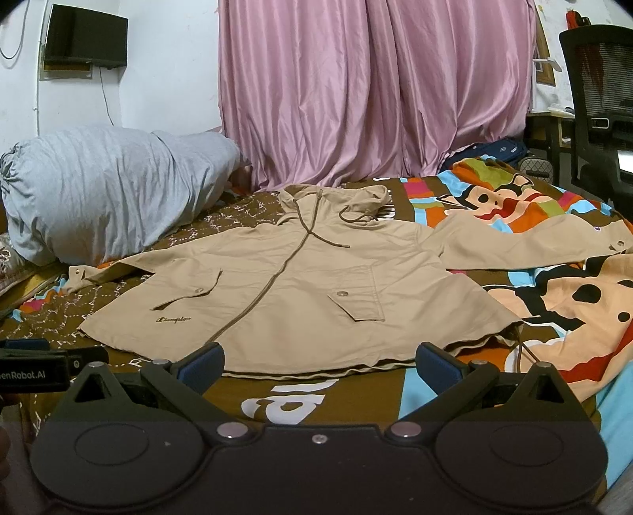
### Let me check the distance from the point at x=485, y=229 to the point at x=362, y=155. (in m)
0.913

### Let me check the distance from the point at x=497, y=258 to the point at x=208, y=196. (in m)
0.954

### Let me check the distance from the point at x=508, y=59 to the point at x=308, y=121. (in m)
1.197

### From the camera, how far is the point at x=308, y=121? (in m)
1.145

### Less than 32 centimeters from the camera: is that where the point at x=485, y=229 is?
no

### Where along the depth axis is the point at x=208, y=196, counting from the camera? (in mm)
1012

